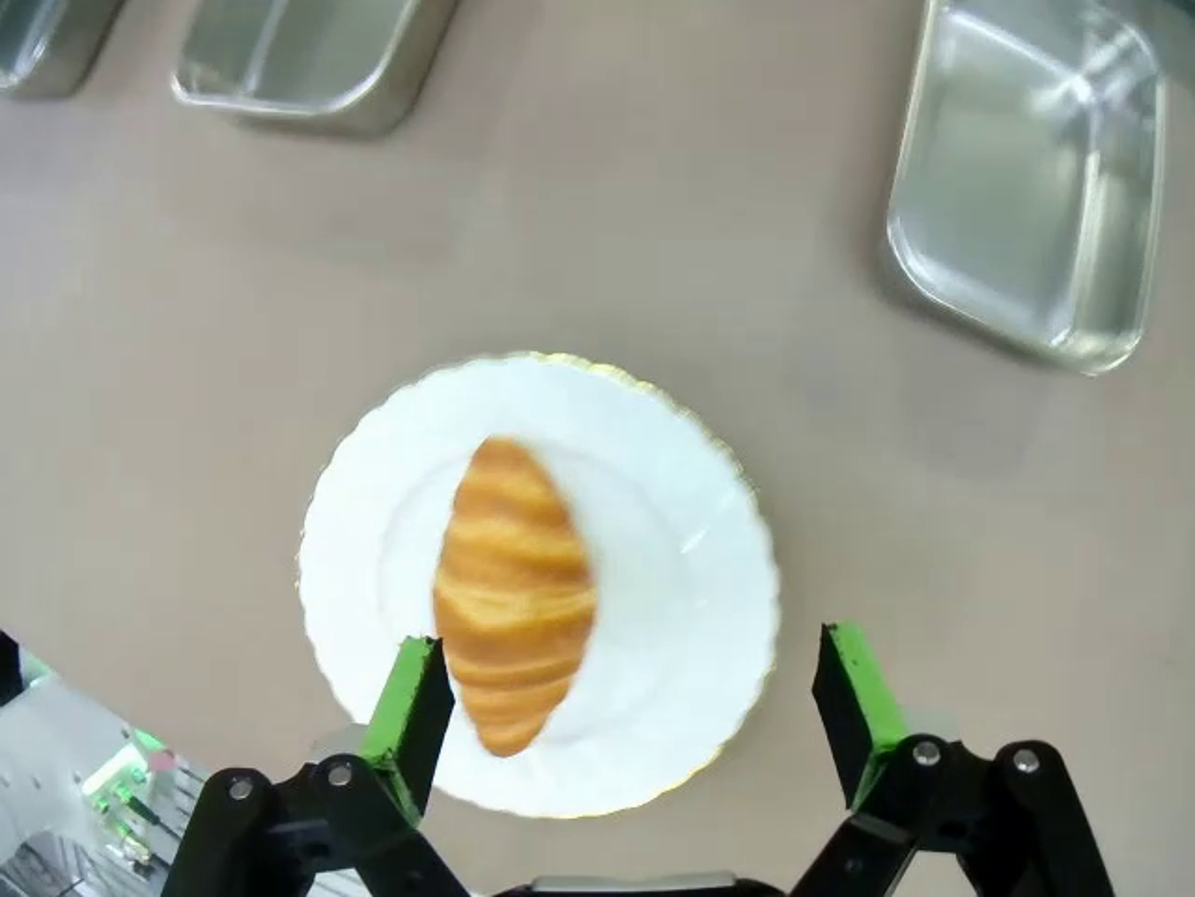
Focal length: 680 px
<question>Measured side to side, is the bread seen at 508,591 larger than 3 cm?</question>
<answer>yes</answer>
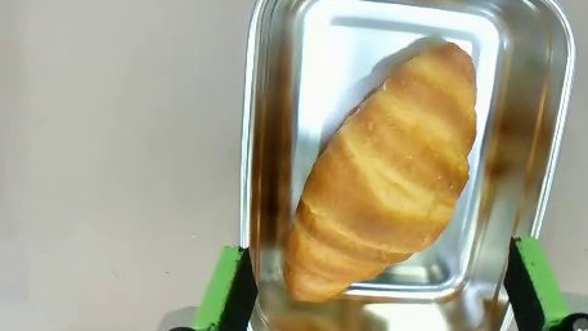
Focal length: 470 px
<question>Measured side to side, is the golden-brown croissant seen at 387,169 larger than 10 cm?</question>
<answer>no</answer>
